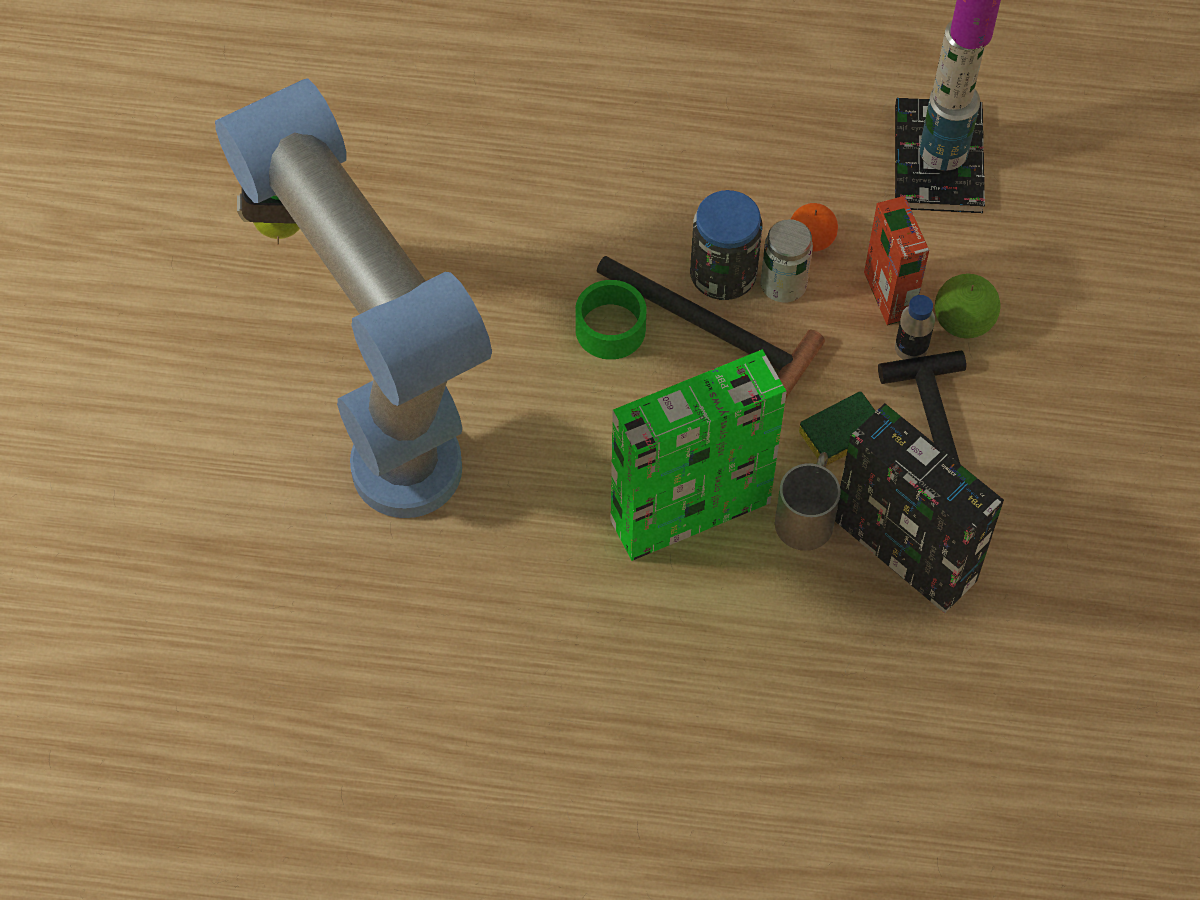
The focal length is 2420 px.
How far does the camera sit from the box at (x=695, y=454)? Round it. Use a full sentence.
The box at (x=695, y=454) is at a depth of 2.8 meters.

I'd like the distance from the camera to the mug at (x=807, y=505). Round it. Use a full sentence.
The distance between the lens and the mug at (x=807, y=505) is 3.0 meters.

How far do you reckon the can at (x=948, y=134) is from the sponge at (x=836, y=426)? Round it. Use a full sentence.
The real-world distance between the can at (x=948, y=134) and the sponge at (x=836, y=426) is approximately 0.4 meters.

The can at (x=948, y=134) — depth? Round it. Use a full sentence.
Seen from the camera, the can at (x=948, y=134) lies at a depth of 3.2 meters.

What's the distance to the sponge at (x=836, y=426) from the camera position? Round it. Use a full sentence.
Along the camera's viewing axis, the sponge at (x=836, y=426) is 3.1 meters out.

Give an estimate of the distance between the box at (x=695, y=454) and the point at (x=519, y=200). Round it. Use a full sentence.
The Euclidean distance from the box at (x=695, y=454) to the point at (x=519, y=200) measures 0.6 meters.

Give me the range from the camera to the point at (x=930, y=113). Round it. Use a full sentence.
The range from the camera to the point at (x=930, y=113) is 3.2 meters.

